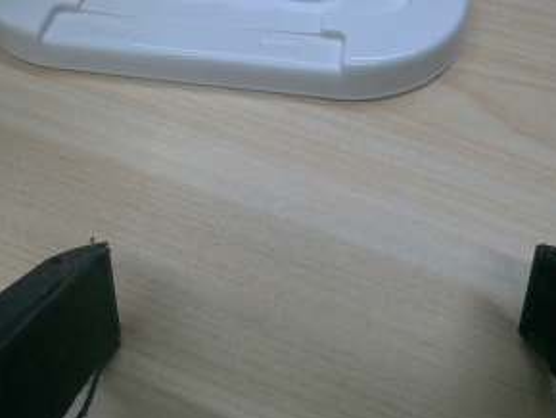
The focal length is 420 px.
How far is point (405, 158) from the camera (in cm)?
12.0
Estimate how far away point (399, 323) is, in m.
0.10
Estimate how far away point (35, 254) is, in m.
0.11
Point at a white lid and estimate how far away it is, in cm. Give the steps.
Location: (324, 48)
Edges: (8, 49), (455, 49)
Size in pixels = 455 − 8 = 447 px
True size ≈ 14.4 cm
Distance = focal length × true size ÷ size in pixels = 420 × 14.4 ÷ 447 = 13.5 cm
